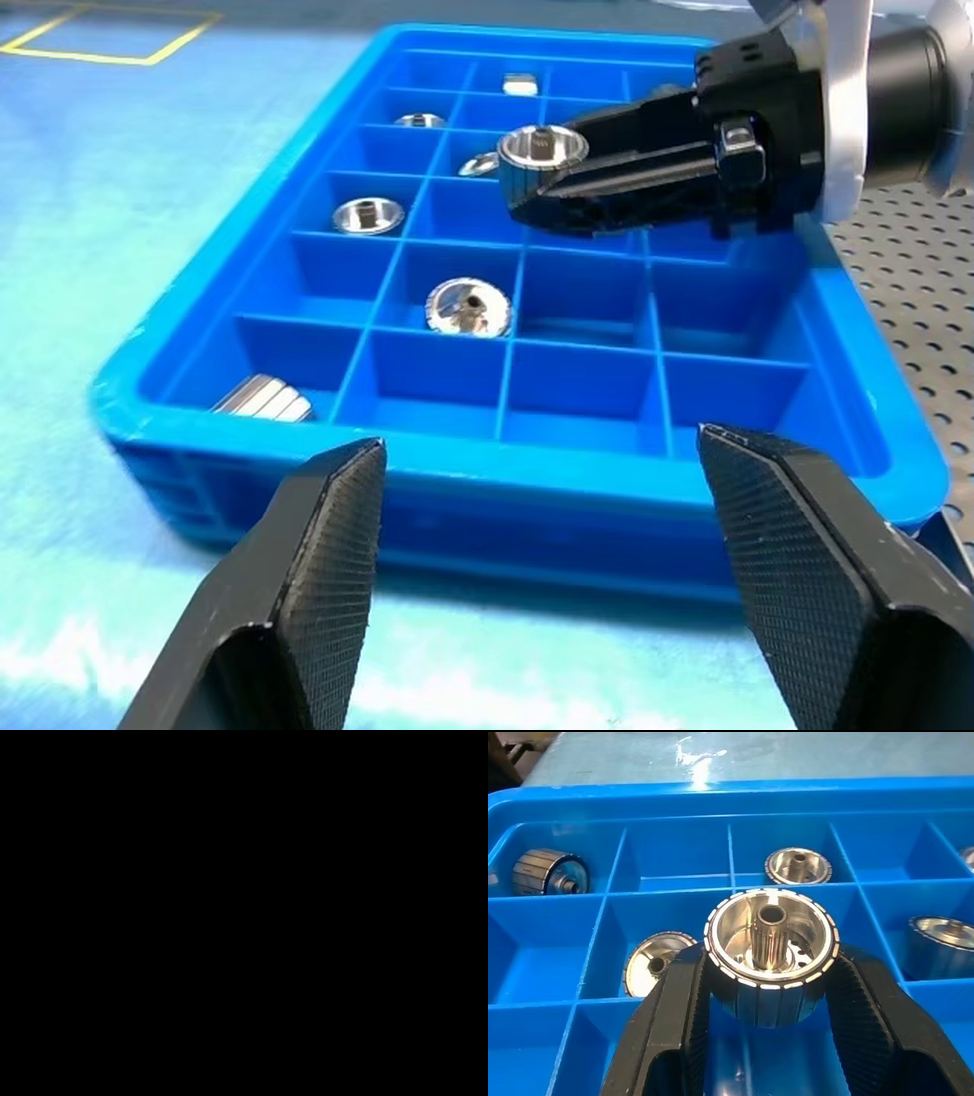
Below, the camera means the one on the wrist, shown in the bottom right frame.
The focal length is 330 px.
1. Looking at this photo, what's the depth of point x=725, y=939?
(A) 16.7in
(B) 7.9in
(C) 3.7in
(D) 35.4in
(C)
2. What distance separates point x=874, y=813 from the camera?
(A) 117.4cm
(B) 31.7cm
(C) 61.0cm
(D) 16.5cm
(D)
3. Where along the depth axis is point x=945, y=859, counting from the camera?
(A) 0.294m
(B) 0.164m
(B)
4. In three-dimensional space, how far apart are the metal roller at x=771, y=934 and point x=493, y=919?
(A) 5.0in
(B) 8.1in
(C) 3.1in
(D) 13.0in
(A)
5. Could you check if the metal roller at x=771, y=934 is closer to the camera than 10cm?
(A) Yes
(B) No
(A)
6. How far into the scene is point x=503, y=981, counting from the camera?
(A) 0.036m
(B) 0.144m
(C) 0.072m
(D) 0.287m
(B)
